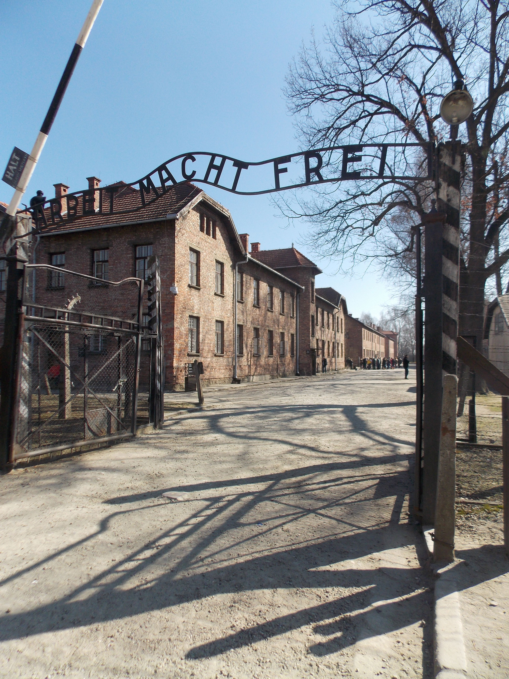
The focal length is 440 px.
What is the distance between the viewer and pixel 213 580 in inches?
124

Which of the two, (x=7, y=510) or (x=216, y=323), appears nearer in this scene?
(x=7, y=510)

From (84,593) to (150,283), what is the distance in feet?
22.7

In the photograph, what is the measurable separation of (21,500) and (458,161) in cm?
562

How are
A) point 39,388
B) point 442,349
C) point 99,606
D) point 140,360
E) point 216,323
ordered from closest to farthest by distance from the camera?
point 99,606, point 442,349, point 39,388, point 140,360, point 216,323

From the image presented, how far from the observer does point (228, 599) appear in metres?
2.90

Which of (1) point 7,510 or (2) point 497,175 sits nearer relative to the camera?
(1) point 7,510

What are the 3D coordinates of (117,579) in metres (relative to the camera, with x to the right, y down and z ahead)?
(-0.97, 1.70, 3.13)

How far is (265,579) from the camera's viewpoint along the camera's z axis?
10.4ft

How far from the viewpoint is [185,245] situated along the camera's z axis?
19406mm

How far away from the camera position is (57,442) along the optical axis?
264 inches

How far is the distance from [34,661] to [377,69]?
1495 centimetres

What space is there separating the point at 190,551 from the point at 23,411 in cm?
367

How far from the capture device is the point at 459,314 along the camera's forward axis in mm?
6320

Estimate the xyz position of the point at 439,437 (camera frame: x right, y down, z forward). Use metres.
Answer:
(1.68, 0.89, 4.02)

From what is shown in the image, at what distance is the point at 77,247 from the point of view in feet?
66.8

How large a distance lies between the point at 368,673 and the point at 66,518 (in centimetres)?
311

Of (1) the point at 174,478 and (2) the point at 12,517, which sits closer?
(2) the point at 12,517

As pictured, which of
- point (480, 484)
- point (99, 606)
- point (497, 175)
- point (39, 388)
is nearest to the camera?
point (99, 606)

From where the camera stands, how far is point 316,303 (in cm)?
4419

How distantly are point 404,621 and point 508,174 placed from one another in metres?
9.04

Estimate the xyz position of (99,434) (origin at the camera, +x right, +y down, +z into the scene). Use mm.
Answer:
(-2553, 1568, 7277)

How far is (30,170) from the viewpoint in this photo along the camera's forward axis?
7.73 m
